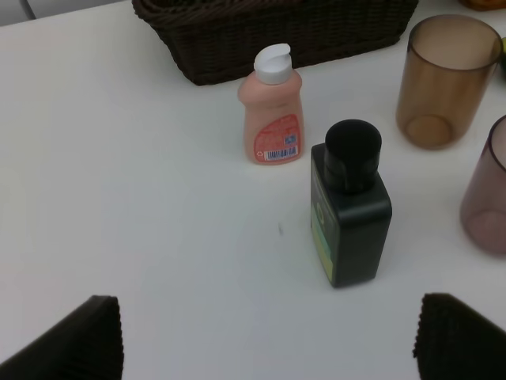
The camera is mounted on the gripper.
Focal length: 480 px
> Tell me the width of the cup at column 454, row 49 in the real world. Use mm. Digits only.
64
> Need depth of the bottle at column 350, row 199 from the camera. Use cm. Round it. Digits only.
29
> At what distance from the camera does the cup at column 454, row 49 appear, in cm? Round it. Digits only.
41
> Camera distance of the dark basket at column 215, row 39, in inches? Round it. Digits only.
18
